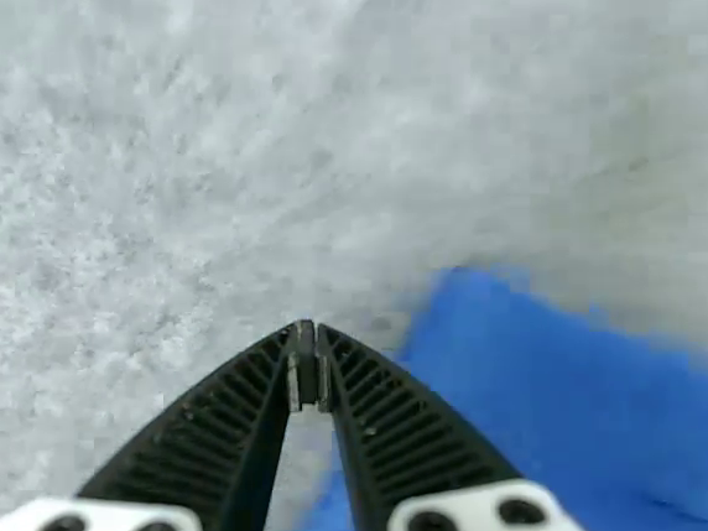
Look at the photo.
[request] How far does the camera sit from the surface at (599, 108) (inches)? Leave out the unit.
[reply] 6.5
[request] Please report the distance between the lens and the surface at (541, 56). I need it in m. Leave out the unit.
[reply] 0.161
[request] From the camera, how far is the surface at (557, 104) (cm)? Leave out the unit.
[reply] 16.3
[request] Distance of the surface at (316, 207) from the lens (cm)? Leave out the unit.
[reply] 15.7
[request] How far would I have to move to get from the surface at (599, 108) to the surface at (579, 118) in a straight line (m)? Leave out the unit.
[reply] 0.007
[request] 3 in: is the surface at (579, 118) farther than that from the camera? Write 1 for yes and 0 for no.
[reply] 1
